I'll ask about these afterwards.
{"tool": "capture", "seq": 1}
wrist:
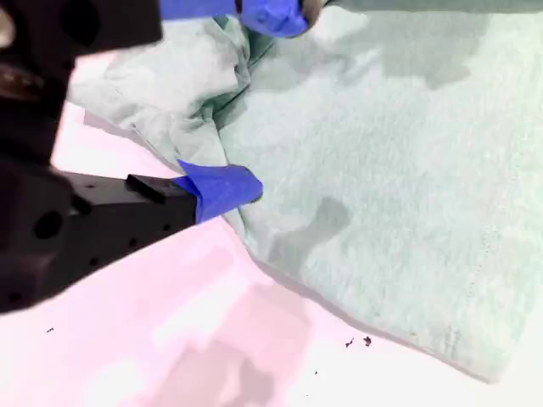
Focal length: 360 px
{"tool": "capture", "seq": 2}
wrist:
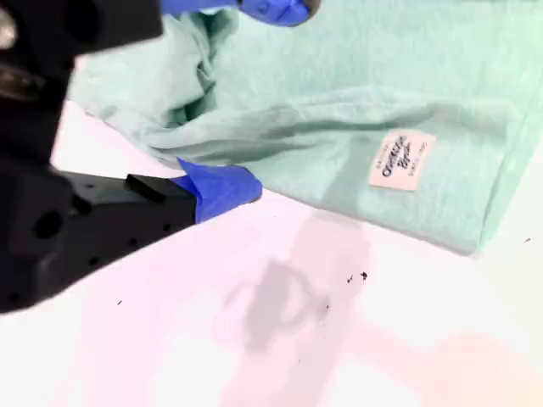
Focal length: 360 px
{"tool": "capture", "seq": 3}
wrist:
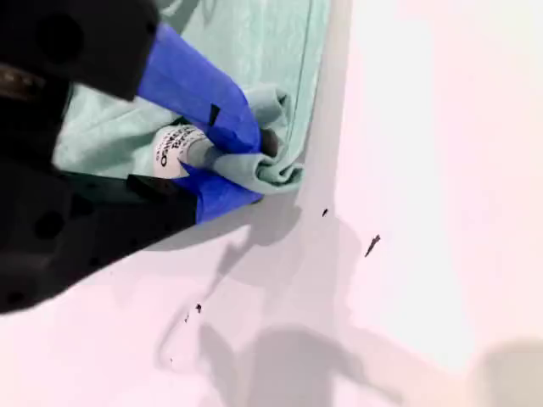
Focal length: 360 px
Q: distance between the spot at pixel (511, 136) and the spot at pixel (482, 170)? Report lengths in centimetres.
About 1.1 cm.
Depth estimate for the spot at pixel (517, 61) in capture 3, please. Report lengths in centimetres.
About 9.0 cm.
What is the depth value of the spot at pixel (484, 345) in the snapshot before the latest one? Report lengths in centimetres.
About 11.5 cm.
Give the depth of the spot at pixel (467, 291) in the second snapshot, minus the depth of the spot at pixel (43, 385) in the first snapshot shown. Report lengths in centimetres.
-4.7 cm.
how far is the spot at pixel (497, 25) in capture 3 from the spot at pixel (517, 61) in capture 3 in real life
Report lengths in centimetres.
About 1.2 cm.
